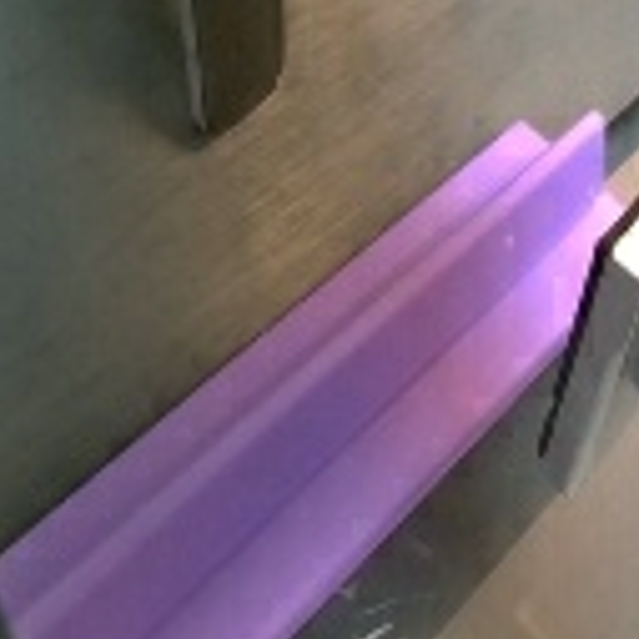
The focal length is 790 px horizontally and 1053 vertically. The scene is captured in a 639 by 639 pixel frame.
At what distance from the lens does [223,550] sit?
0.466 feet

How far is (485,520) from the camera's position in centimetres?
17.9

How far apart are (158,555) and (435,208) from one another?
0.304ft

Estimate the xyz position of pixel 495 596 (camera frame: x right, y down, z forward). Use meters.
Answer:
(0.039, 0.046, 0.169)

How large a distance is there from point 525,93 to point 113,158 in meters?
0.12

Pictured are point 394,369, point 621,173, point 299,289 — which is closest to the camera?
point 394,369

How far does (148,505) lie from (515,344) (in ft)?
0.27

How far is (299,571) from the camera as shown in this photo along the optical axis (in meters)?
0.14

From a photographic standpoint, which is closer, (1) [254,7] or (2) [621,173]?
(1) [254,7]

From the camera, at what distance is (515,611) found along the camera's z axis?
168mm

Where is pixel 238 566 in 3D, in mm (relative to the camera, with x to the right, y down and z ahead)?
(-15, 34, 143)

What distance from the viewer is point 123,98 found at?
0.17m

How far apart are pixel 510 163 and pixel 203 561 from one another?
4.20 inches

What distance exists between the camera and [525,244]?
17.7cm

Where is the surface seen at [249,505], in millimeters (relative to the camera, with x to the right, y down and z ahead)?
(-13, 26, 144)

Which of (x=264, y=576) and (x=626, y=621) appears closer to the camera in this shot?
(x=264, y=576)

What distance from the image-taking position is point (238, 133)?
0.18 metres

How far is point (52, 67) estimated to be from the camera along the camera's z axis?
16.2 cm

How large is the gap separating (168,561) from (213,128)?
74 mm

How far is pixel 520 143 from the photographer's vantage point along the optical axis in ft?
0.66

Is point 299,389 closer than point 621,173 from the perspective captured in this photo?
Yes

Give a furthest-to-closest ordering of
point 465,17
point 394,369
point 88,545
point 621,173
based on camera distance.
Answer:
point 621,173
point 465,17
point 394,369
point 88,545
